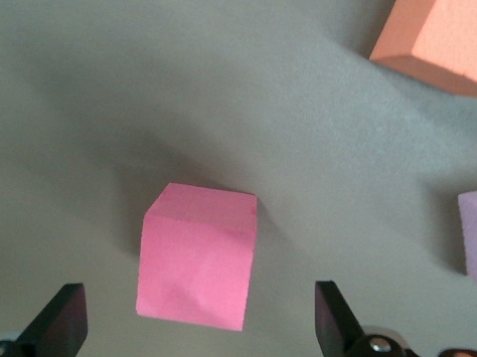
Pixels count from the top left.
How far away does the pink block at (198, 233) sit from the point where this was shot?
192 mm

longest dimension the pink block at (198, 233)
78 mm

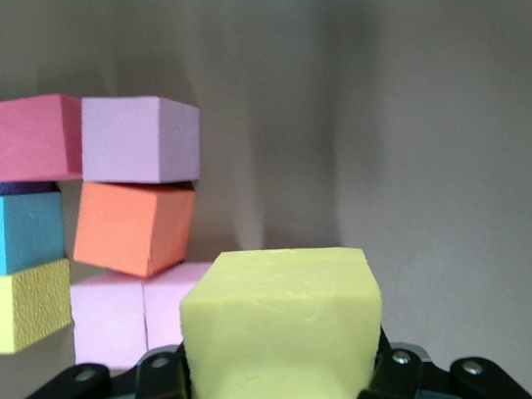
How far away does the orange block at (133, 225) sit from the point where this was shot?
262 mm

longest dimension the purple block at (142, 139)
84 mm

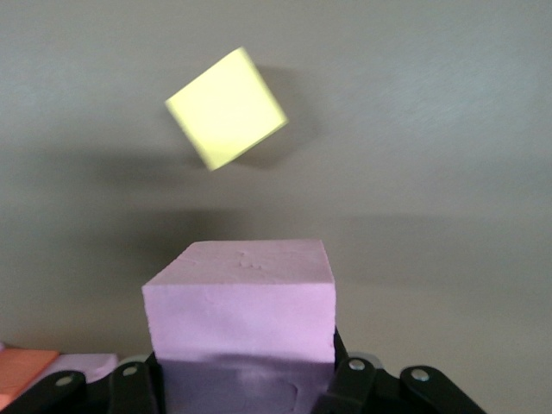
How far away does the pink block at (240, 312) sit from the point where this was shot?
106 mm

